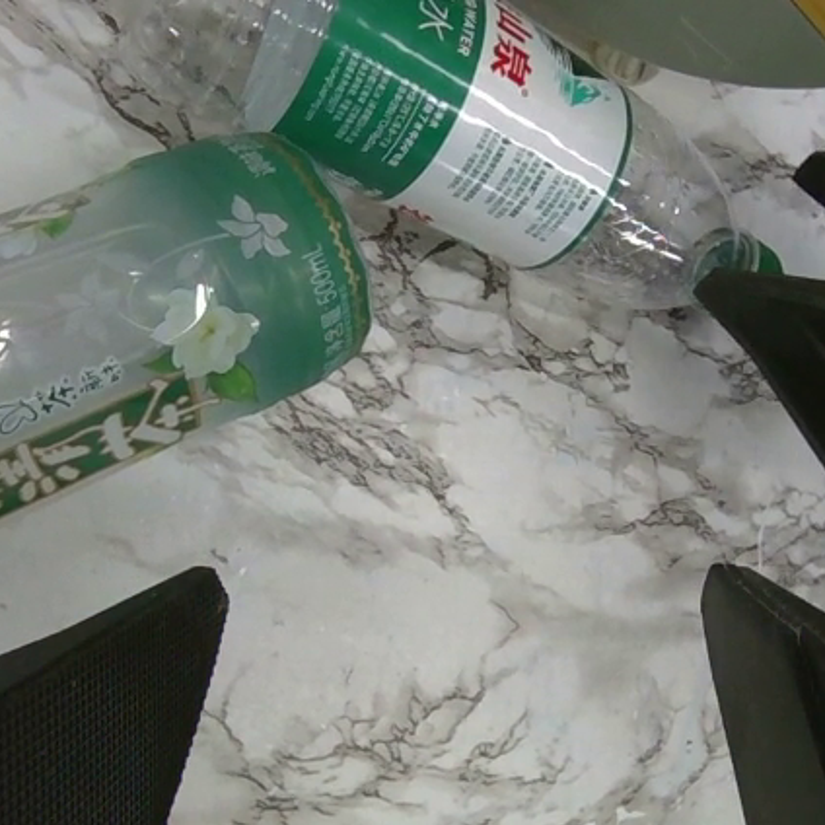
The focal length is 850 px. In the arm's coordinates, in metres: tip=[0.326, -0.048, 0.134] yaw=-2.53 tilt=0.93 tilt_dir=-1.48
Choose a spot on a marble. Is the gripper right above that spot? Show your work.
Marble: at (462, 520)
Where the gripper would land: (239, 503)
Error right in the image ≈ 0.078 m
Error up in the image ≈ -0.012 m
Image right, in the arm's axes = (cos(yaw), sin(yaw)) = (cos(-2.53), sin(-2.53)) = (-0.819, -0.574)
Image up, in the arm's axes = (-sin(yaw), cos(yaw)) = (0.574, -0.819)
Move = error right · image right + error up · image up = 0.078 · (-0.819, -0.574) + (-0.012) · (0.574, -0.819) = (-0.071, -0.035) m
Target = tip + move = (0.326, -0.048) + (-0.071, -0.035) = (0.255, -0.083) m
Distance to move = √((-0.071)² + (-0.035)²) = 0.079 m
Lined up (within 0.02 m)? 0.079 ≥ 0.02, so no
